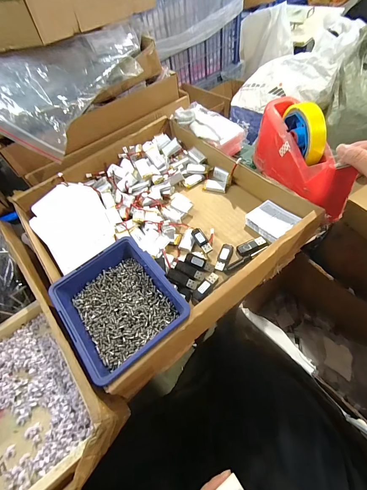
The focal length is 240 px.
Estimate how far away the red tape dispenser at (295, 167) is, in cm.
37.7
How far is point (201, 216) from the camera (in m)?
0.368
